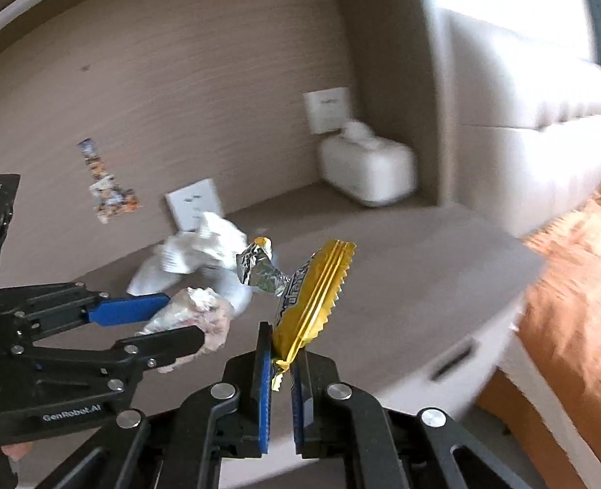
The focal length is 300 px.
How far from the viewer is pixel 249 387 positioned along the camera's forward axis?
7.9 cm

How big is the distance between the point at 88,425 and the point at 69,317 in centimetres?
8.8

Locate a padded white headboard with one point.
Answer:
[528,134]

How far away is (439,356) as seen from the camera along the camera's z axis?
0.253 m

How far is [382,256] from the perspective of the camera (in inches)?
15.21

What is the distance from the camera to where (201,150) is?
1.631ft

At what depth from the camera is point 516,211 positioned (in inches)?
22.83

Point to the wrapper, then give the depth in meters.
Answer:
[203, 316], 0.166 meters

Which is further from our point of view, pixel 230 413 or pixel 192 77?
pixel 192 77

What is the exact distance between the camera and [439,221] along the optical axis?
428 mm

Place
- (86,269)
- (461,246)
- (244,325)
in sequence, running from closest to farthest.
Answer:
(244,325) < (461,246) < (86,269)

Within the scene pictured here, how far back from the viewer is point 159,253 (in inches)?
16.06

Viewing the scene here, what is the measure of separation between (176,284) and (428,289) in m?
0.340

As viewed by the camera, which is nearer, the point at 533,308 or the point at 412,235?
the point at 412,235

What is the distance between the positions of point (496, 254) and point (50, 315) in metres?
0.465

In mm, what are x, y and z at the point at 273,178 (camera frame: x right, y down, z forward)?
(-51, -129, 576)

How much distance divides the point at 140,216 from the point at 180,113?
203mm

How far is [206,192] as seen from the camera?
53.0 centimetres

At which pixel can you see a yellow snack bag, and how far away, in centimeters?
(312, 301), 10.6 centimeters

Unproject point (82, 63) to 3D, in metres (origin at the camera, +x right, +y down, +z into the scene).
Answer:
(-0.354, -0.311, 0.334)
